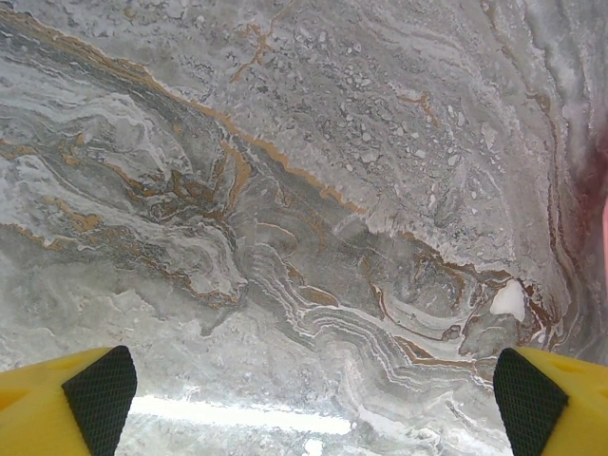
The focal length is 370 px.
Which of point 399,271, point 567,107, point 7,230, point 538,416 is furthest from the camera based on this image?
point 567,107

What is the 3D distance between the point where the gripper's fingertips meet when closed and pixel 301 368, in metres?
0.051

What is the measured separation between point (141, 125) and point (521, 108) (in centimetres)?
15.4

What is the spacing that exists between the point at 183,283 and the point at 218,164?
0.041 meters

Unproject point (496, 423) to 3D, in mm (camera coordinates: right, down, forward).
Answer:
(89, 92, 175)

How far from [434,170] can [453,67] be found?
0.137 ft

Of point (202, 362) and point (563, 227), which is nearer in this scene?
point (202, 362)

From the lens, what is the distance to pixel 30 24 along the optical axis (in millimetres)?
104

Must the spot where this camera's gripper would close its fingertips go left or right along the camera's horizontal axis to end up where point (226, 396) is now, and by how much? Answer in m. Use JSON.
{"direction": "left", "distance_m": 0.031}

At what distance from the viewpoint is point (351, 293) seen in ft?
0.472

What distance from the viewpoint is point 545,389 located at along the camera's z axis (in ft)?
0.243

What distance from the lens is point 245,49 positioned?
12.3 cm

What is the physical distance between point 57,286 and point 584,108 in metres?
0.228

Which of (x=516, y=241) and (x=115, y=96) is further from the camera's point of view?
(x=516, y=241)

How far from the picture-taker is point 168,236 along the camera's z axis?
0.121 metres

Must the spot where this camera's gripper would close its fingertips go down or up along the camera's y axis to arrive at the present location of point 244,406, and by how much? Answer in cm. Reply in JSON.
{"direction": "down", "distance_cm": 3.0}

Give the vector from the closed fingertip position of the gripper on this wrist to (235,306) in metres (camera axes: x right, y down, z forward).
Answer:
(-0.027, -0.008, 0.037)

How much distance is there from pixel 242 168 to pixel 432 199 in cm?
7.8

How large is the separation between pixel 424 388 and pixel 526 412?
84 mm

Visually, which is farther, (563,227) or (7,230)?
(563,227)

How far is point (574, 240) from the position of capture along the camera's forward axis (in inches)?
7.06

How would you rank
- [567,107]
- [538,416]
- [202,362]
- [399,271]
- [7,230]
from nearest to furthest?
[538,416]
[7,230]
[202,362]
[399,271]
[567,107]

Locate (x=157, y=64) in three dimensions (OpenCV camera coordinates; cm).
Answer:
(-4.7, -5.1, 11.5)

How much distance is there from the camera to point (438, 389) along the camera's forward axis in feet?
0.531

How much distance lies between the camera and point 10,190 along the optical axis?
106 mm

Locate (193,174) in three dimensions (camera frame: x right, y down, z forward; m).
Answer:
(-0.038, -0.018, 0.122)

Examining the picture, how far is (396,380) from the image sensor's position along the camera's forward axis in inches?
6.08
